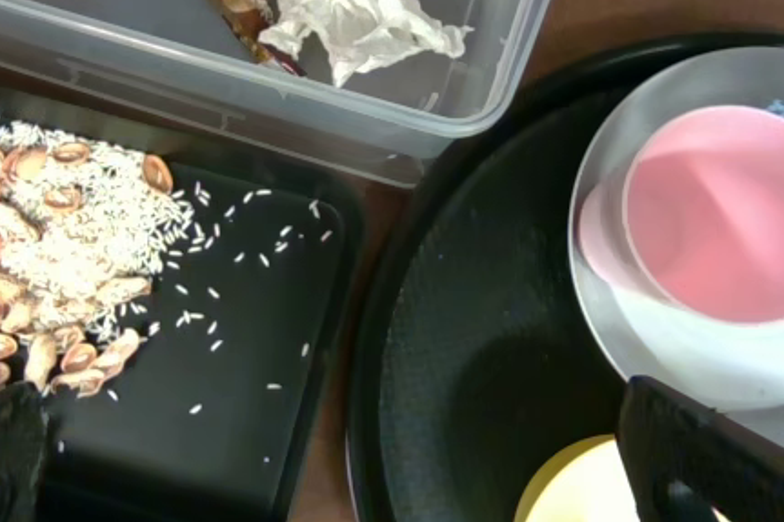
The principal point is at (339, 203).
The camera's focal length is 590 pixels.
- How far is the cup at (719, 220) from the closed-fingertip point along each camera axis (x right, y down, z forward)? Report x, y, z in cm, measured from the fingertips.
= (16.6, -2.6, 15.9)
